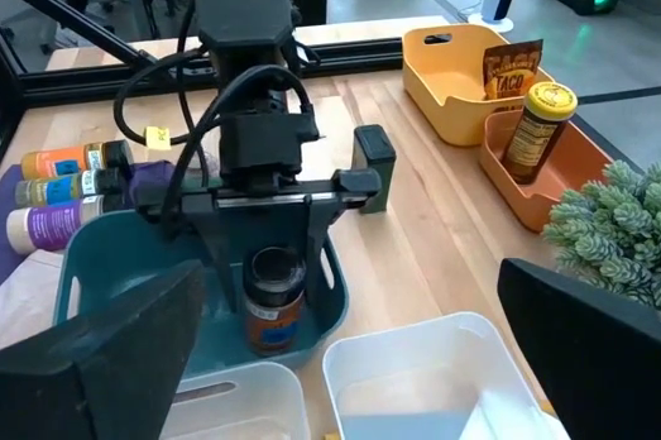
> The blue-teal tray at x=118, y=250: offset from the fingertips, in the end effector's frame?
left by 0.184 metres, down by 0.103 metres, forward by 0.235 metres
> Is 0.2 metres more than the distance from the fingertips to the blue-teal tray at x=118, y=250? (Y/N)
N
